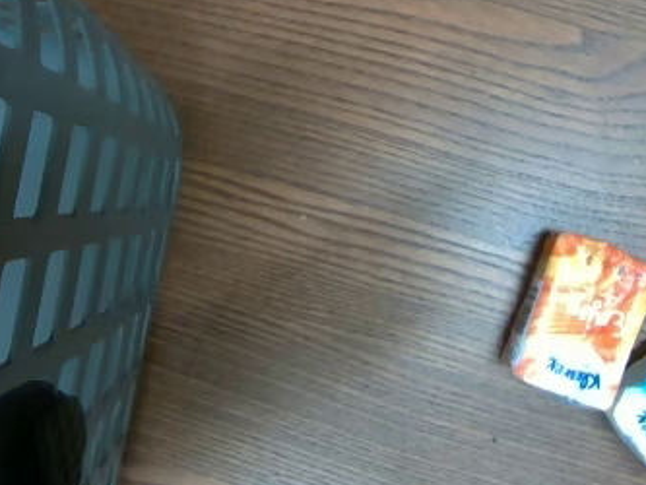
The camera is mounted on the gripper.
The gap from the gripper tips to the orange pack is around 9 inches.
